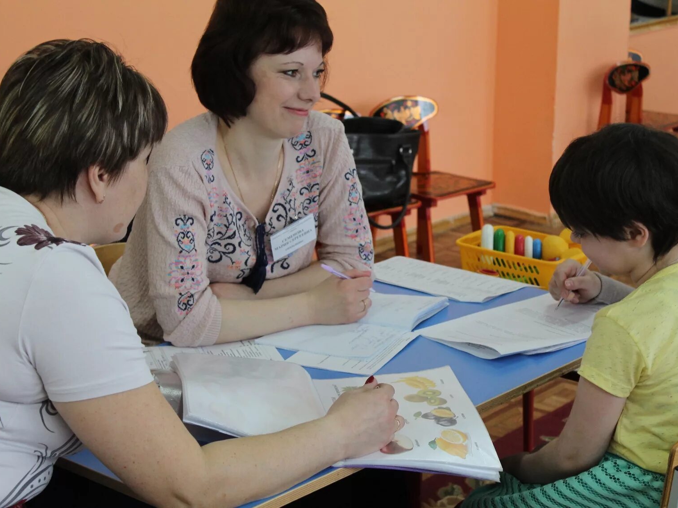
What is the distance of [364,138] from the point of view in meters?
3.14

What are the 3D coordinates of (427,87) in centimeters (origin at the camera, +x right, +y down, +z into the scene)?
(54, -101, 452)

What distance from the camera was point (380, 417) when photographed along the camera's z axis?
1.11 metres

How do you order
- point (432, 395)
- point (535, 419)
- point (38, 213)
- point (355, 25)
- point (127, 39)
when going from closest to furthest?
point (38, 213) < point (432, 395) < point (535, 419) < point (127, 39) < point (355, 25)

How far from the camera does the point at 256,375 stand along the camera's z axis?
4.02ft

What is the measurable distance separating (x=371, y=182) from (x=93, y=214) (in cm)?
222

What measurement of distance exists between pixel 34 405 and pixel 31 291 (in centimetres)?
17

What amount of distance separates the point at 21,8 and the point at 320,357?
216 centimetres

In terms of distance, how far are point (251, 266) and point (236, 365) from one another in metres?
0.53

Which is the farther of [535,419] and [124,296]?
[535,419]

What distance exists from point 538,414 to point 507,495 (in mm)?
1389

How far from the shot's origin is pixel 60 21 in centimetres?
297

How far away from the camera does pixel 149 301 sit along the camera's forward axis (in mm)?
1683

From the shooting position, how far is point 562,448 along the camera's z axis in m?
1.19

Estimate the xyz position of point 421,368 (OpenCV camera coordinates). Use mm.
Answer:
(152, 211, 1372)

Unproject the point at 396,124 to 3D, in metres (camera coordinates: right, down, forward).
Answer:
(0.26, -0.58, 3.32)

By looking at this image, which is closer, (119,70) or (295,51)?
(119,70)

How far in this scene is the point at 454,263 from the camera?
4218 mm

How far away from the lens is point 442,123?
467 centimetres

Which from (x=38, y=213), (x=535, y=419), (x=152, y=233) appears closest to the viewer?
(x=38, y=213)

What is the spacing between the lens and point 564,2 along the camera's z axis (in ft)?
14.9

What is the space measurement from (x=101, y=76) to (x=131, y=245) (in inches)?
30.0

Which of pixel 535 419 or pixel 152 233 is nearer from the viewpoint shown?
pixel 152 233
